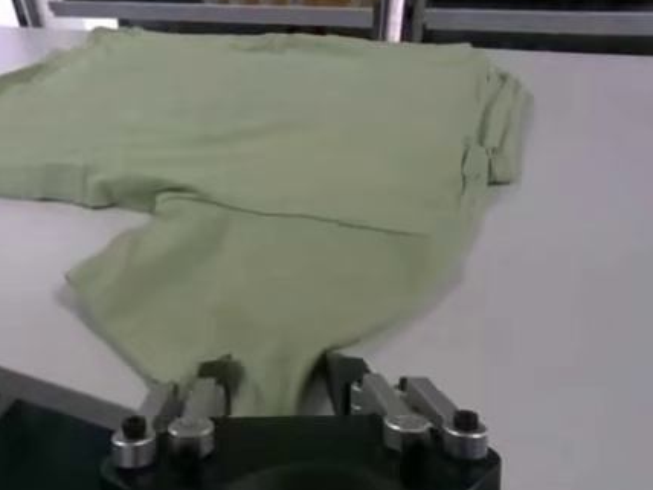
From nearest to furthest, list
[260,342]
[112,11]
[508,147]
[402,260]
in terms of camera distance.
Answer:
[260,342] → [402,260] → [508,147] → [112,11]

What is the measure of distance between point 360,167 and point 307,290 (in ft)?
0.48

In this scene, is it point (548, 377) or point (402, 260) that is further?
point (402, 260)

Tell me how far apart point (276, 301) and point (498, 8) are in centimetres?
102.4

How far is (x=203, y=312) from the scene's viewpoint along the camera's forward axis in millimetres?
259

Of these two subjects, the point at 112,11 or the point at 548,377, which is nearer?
the point at 548,377

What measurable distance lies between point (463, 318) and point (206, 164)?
0.736 feet

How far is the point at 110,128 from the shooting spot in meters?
0.45

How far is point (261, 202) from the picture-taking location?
34.3 cm

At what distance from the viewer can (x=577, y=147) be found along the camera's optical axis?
0.44m

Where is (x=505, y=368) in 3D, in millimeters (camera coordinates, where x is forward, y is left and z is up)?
(254, -86, -60)

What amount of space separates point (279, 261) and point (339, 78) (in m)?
0.32

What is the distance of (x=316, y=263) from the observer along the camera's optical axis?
11.64 inches

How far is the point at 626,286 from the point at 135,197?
31.6 cm

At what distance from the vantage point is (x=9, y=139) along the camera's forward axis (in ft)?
1.42

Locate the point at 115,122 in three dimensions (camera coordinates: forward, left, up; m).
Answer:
(0.459, 0.199, 0.115)

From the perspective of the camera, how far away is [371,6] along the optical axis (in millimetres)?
1123

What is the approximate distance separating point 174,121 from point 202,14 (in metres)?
0.88

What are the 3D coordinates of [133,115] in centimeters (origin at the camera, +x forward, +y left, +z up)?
(47.6, 18.7, 12.6)

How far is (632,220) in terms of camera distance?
0.36 metres

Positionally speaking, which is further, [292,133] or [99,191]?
[292,133]

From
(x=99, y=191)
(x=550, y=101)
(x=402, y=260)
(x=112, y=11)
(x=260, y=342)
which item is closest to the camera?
(x=260, y=342)

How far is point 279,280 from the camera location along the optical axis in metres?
0.28
